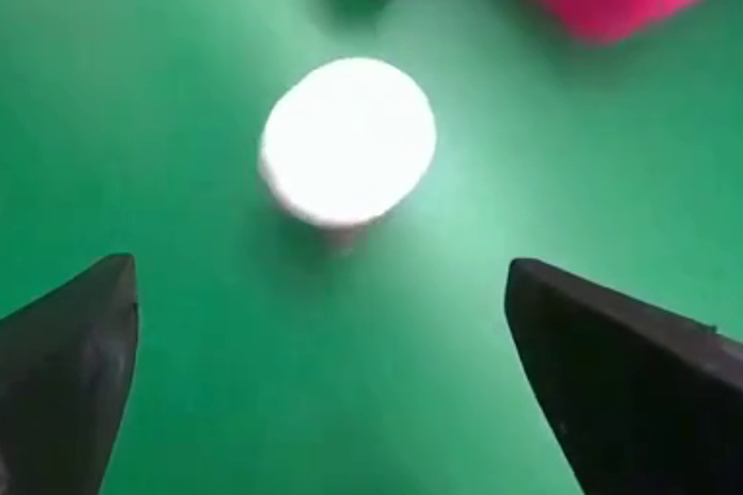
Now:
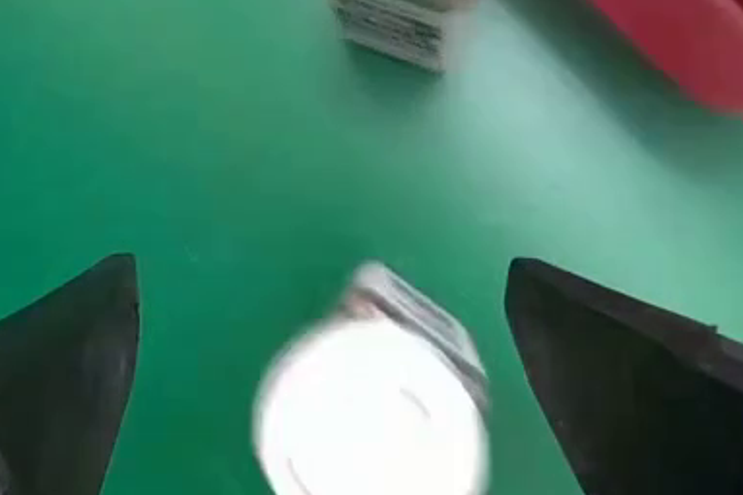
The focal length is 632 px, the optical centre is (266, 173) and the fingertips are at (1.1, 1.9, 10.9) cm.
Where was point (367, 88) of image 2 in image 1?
[335, 9]
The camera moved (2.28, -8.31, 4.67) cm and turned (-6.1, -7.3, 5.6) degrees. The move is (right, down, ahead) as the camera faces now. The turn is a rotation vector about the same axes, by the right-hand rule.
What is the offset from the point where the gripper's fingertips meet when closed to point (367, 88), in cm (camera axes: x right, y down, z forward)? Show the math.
In image 1: (335, 9)
Lens distortion: small
Corrected for the turn = (335, 9) rotated by (6.1, 7.3, -5.6) degrees = (401, -80)
Disparity in y = -80 - 88 = -168 px
Pixels from centre = -80 - 173 = -253 px
Depth = (focal length * move down - pixels from centre * move ahead) / disparity = (632 * (-8.31) - (-253) * 4.67) / (-168) = (-5251.92 - (-1181.51)) / (-168) = -4070.41 / (-168) = 24.2 cm
Right of the camera = (x - centre x) * depth / focal length = (367 - 266) * 24.2 / 632 = 3.9 cm
Down from the camera = (y - centre y) * depth / focal length = (88 - 173) * 24.2 / 632 = -3.3 cm
Offset = (right, down, depth) - fingertips = (3.9, -3.3, 24.2) - (1.1, 1.9, 10.9) = (2.8, -5.2, 13.3) cm
Between the fingers? no
